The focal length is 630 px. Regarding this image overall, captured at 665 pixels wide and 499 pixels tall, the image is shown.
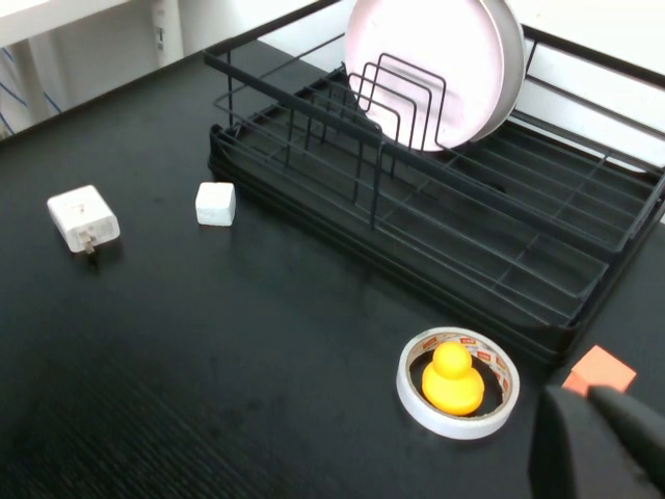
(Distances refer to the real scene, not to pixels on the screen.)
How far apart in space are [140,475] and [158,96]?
1.639ft

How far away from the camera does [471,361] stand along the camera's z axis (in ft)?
1.656

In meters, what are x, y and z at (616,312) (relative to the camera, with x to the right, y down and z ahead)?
(0.272, 0.047, 0.605)

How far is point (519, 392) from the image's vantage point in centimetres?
53.2

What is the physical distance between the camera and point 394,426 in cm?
49.8

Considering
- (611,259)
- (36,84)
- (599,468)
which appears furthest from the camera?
(36,84)

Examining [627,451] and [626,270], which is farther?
[626,270]

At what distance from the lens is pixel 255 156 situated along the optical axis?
0.696m

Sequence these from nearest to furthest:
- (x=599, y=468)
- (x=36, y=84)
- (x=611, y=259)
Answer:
(x=599, y=468) → (x=611, y=259) → (x=36, y=84)

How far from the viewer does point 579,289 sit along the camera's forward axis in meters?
0.612

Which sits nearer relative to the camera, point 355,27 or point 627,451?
point 627,451

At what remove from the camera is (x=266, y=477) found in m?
0.459

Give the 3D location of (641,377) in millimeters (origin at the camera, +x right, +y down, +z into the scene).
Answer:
(270, 100, 554)

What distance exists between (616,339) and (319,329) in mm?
273

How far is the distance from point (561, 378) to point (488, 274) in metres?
0.120

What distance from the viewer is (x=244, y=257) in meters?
0.612

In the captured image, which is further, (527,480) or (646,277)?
(646,277)

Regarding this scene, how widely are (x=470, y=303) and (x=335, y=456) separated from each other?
19.7 cm

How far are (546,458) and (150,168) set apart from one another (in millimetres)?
643

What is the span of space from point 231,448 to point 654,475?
1.362ft

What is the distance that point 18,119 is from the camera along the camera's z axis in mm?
1043

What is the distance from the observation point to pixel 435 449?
48.7cm

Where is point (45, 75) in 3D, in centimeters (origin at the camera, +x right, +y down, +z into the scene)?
(-46.6, -30.6, 103.7)
